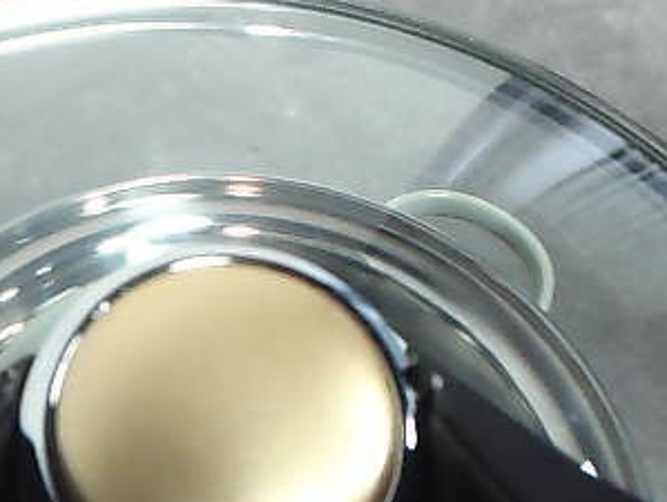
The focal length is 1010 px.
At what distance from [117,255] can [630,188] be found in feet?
0.34

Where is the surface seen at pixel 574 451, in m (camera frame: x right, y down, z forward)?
(0.040, 0.033, 0.178)

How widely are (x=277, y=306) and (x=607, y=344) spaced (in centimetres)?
41.5

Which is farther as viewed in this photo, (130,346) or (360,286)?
(360,286)

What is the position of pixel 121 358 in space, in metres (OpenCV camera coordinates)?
(-0.023, 0.012, 0.108)

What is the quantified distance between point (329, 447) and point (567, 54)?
0.58 m

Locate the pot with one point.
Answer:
(476, 237)

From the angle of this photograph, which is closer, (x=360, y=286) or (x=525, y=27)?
(x=360, y=286)

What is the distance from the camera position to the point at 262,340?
0.365ft

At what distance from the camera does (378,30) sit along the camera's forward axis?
23.8 centimetres

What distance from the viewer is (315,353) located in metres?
0.11

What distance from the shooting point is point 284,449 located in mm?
105

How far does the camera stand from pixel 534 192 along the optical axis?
0.33 meters

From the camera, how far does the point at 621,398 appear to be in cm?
48.9

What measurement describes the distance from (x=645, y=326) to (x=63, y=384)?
444 mm

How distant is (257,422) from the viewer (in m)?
0.11

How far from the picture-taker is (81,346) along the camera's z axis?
0.11 metres
